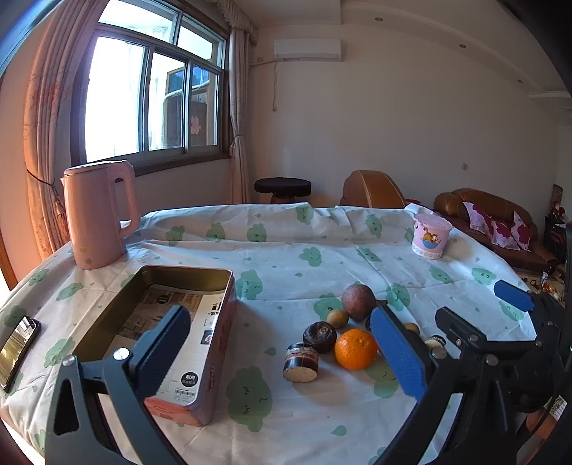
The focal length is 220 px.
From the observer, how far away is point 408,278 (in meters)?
0.35

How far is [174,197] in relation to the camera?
4.997ft

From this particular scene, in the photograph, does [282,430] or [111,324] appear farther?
[111,324]

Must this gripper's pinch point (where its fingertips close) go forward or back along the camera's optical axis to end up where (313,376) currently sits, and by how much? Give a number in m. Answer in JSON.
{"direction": "forward", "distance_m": 0.046}

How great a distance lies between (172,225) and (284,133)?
227.5 centimetres

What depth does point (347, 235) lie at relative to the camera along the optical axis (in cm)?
48.4

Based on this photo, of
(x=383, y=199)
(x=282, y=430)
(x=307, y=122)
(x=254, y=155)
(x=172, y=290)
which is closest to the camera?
(x=282, y=430)

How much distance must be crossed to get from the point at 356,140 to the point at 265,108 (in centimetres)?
113.0

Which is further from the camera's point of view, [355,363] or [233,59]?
[233,59]

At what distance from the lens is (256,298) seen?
30.3cm

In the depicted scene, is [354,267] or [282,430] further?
[354,267]

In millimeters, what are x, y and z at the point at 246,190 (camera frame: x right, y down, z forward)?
(-375, -613, 2416)

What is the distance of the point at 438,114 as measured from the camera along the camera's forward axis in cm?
174.5

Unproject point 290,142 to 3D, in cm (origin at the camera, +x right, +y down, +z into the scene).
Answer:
(12.0, -119.4, 236.8)

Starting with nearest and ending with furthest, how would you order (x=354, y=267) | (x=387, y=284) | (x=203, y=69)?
(x=387, y=284) < (x=354, y=267) < (x=203, y=69)

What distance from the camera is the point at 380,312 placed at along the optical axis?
100mm

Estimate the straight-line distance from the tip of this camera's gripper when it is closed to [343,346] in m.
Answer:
0.11

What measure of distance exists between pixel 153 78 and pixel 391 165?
251.7cm

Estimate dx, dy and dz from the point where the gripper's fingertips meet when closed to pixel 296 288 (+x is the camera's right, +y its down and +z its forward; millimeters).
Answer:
(26, 31, 194)

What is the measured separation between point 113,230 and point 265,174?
237.5 centimetres

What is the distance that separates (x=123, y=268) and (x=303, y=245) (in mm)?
377

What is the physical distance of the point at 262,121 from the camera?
7.603 feet

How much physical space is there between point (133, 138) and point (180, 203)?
663 millimetres

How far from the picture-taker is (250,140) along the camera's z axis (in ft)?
7.84

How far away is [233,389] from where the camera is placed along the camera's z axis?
0.564 feet

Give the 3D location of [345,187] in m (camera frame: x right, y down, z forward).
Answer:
(0.640, -0.557, 2.030)

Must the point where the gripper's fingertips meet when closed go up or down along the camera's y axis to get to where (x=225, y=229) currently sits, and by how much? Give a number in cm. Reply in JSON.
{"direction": "up", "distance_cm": 6.8}
